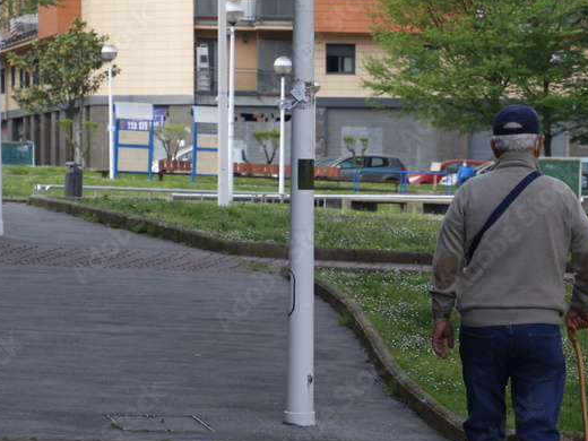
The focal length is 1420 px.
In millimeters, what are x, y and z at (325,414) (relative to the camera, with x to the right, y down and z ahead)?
(215, 1346, 9845)

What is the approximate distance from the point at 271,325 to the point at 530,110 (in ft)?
23.6

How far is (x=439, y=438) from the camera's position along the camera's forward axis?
9270mm

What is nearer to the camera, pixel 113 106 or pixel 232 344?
pixel 232 344

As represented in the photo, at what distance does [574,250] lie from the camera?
634 centimetres

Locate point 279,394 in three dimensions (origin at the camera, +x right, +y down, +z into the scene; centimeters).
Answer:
(-10, 127, 1041)

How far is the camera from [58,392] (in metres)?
9.86

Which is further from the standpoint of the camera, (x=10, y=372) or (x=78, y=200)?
(x=78, y=200)

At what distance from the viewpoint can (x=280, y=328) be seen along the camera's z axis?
1341cm

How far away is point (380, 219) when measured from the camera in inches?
1029

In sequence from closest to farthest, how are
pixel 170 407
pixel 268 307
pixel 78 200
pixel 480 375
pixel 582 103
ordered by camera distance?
pixel 480 375 → pixel 170 407 → pixel 268 307 → pixel 78 200 → pixel 582 103

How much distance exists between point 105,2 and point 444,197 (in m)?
29.3

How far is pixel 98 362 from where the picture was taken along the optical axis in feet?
36.4

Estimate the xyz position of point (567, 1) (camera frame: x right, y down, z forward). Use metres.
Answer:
(9.38, -7.52, 48.62)

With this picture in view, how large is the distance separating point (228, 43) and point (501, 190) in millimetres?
54816

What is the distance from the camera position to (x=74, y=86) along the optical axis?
2218 inches

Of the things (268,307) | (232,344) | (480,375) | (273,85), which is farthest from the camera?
(273,85)

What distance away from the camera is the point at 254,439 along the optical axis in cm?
883

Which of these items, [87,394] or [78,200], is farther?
[78,200]

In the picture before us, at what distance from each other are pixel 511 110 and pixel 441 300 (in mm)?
962

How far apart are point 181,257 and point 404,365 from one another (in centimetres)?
796

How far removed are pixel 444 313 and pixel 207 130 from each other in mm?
45713

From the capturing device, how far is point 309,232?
30.5 feet
